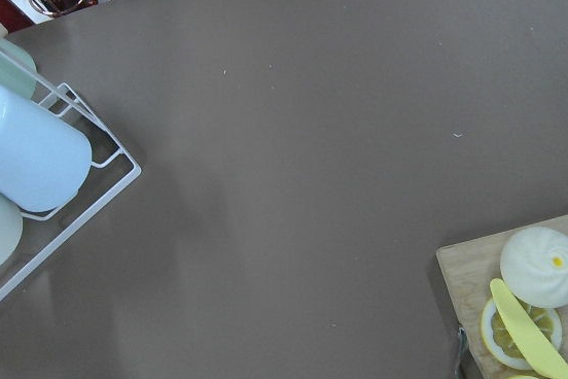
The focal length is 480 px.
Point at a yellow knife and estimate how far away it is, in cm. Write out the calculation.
Location: (532, 343)
Edges: (528, 362), (550, 344)
Size in pixels = √((550 - 528)² + (362 - 344)²) = 28 px
Physical size ≈ 2.1 cm
Depth = focal length · physical size / size in pixels = 480 · 2.1 / 28 = 36.0 cm
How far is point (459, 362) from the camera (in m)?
0.373
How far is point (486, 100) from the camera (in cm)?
43.9
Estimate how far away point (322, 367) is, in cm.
39.0
